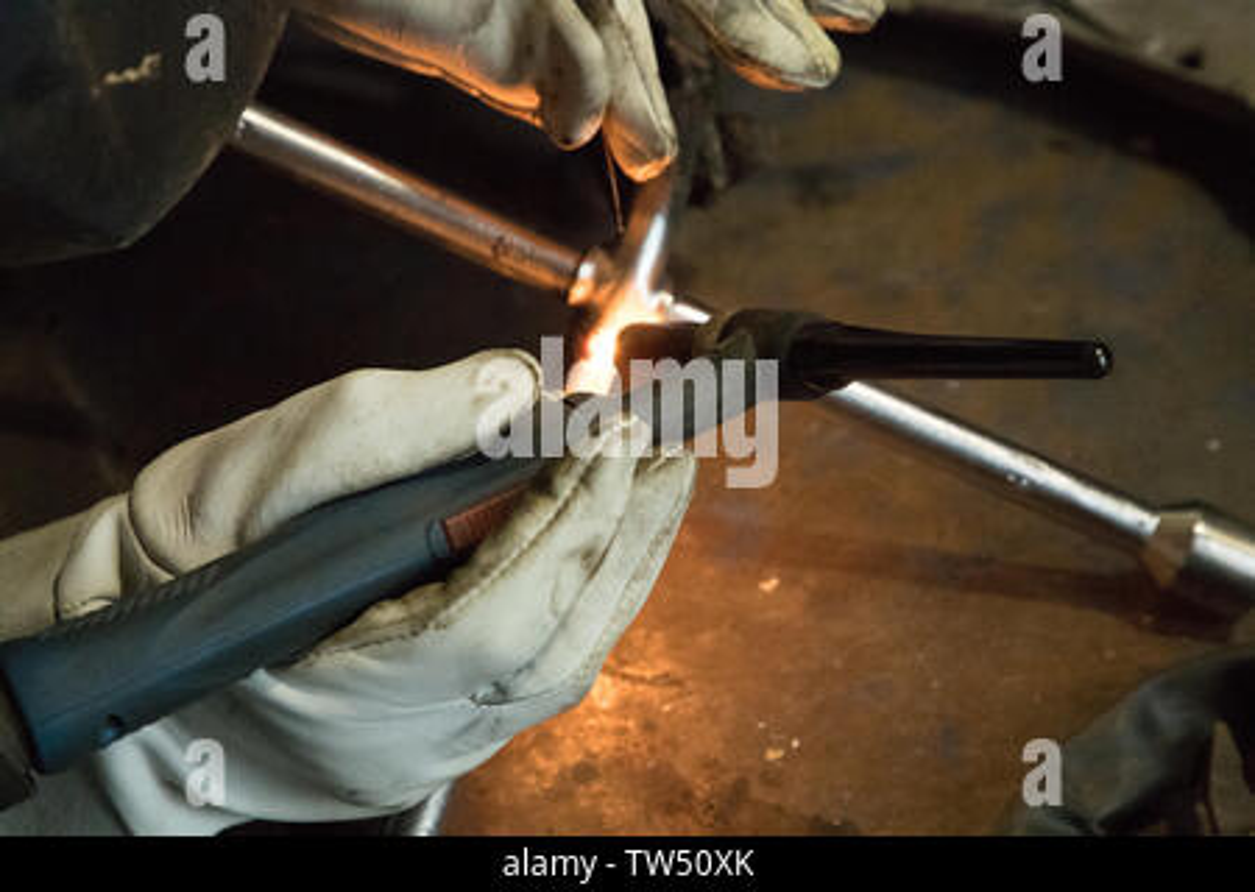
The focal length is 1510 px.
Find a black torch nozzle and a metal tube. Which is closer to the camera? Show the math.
Black torch nozzle: pixel (865, 349), depth ≈ 35.7 cm
Metal tube: pixel (405, 199), depth ≈ 50.4 cm
Compare the depths: 35.7 < 50.4
Closer to the camera: black torch nozzle
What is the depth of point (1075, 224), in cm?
57.6
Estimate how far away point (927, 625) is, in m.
0.495
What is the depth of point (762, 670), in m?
0.491
